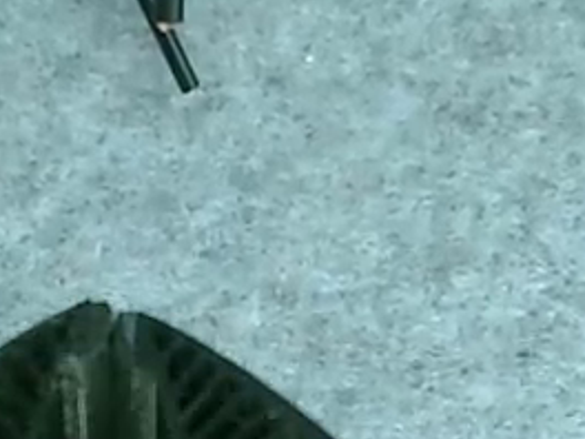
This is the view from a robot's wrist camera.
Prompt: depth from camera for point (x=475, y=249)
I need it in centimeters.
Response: About 19.4 centimeters.

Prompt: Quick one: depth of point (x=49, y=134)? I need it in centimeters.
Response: About 17.4 centimeters.

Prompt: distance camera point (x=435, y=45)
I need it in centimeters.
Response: About 17.3 centimeters.

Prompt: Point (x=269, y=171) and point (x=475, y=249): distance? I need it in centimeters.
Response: About 4.3 centimeters.

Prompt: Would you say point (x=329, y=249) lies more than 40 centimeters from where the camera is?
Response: No.

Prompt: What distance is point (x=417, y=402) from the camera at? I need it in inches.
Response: About 8.3 inches.

